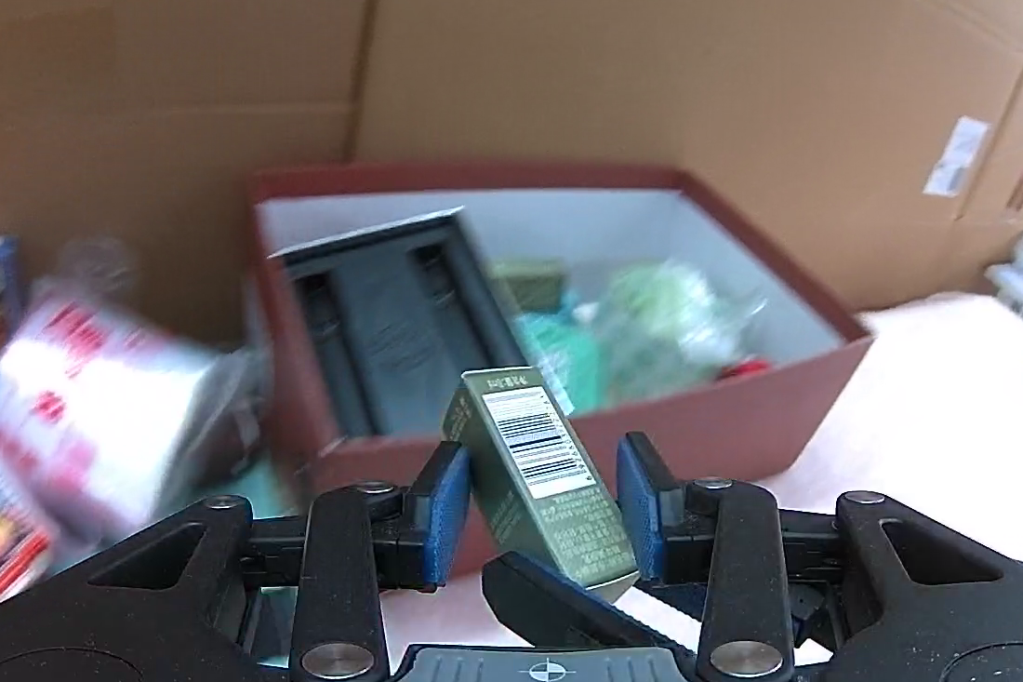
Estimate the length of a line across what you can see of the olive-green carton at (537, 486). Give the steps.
True size: about 2.6 cm
Endpoints: (484, 517), (589, 458)
Size in the image = sqrt((589 - 484)^2 + (517 - 458)^2) = 120 px
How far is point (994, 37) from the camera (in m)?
0.54
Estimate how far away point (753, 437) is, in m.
0.33
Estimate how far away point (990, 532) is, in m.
0.38
